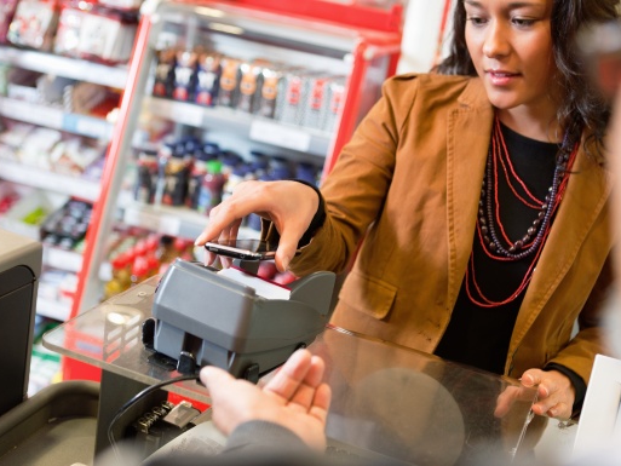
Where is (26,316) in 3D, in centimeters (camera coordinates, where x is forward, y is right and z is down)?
(155, -48, 14)

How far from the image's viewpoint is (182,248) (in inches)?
140

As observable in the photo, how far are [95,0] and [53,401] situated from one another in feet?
7.33

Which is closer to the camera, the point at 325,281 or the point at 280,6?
the point at 325,281

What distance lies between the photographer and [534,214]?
6.28ft

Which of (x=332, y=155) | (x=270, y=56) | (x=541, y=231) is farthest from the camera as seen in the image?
(x=270, y=56)

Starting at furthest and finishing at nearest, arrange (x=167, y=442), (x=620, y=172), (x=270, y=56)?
1. (x=270, y=56)
2. (x=167, y=442)
3. (x=620, y=172)

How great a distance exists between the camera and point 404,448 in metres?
1.28

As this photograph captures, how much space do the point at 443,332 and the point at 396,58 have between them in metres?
1.65

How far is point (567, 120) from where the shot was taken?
186 cm

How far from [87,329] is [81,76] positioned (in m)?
2.19

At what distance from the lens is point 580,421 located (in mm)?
1362

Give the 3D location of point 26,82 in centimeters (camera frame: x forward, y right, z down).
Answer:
(371, -116, -61)

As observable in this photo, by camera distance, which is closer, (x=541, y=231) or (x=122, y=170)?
(x=541, y=231)

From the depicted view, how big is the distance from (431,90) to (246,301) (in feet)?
3.13

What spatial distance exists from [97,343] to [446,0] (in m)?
2.15

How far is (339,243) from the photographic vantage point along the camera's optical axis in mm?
1807

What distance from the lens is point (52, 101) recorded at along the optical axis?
362 centimetres

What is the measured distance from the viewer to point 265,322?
4.00 feet

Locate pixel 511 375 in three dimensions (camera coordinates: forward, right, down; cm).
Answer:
(191, 43, 31)

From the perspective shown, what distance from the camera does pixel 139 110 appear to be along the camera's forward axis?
3276 millimetres

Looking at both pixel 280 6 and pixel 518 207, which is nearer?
pixel 518 207

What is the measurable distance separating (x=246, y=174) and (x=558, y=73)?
162 cm
